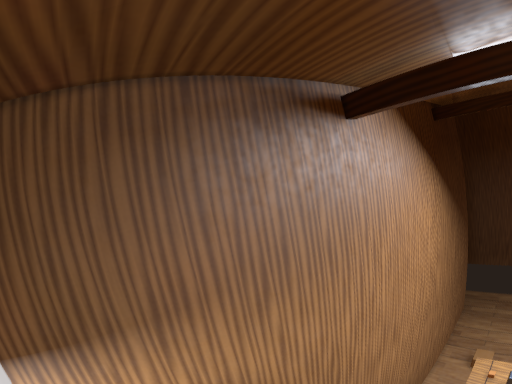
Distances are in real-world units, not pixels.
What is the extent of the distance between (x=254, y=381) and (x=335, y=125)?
1232 millimetres

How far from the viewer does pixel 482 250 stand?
13.096 ft

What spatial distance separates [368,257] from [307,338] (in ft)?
1.859

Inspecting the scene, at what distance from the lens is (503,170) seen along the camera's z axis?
341.4cm

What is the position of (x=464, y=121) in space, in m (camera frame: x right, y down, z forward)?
(4.209, -1.423, 3.927)

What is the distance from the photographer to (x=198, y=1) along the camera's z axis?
1.416 ft

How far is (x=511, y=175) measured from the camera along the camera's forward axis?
10.757ft

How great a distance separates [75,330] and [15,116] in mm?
652

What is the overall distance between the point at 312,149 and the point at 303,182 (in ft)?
0.529

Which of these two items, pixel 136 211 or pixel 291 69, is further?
pixel 291 69

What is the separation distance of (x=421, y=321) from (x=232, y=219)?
2177 millimetres

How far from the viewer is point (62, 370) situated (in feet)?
1.671

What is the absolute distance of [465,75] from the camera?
714 mm

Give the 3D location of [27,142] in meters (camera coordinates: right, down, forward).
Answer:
(-0.647, -0.140, 0.526)

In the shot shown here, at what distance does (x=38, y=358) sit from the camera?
473 millimetres

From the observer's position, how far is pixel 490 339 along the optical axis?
2.154 meters

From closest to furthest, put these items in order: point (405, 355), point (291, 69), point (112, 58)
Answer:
point (112, 58), point (291, 69), point (405, 355)

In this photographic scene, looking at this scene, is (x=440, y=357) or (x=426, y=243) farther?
(x=440, y=357)

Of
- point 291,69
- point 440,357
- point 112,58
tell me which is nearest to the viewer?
point 112,58

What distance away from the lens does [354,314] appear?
4.078ft

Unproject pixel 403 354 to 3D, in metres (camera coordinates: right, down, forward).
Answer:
(1.258, 1.386, 1.663)

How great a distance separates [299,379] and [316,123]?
1.224 metres
